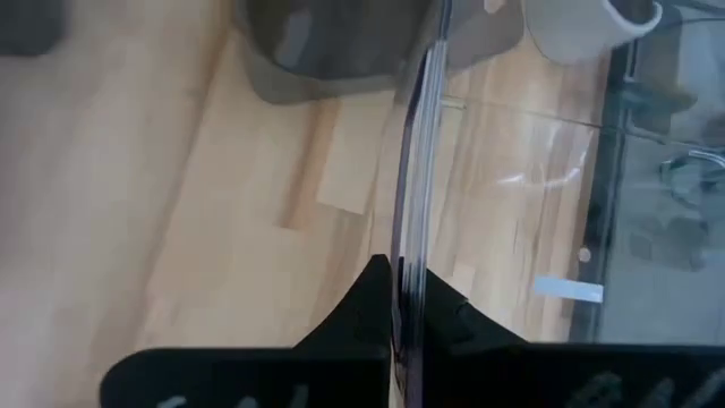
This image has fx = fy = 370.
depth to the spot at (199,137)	26.1 cm
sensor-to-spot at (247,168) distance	27.3 cm
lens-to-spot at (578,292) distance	38.9 cm
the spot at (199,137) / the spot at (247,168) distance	3.9 cm
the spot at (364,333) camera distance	6.2 cm
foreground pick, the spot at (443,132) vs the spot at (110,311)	the spot at (110,311)
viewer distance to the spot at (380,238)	31.2 cm
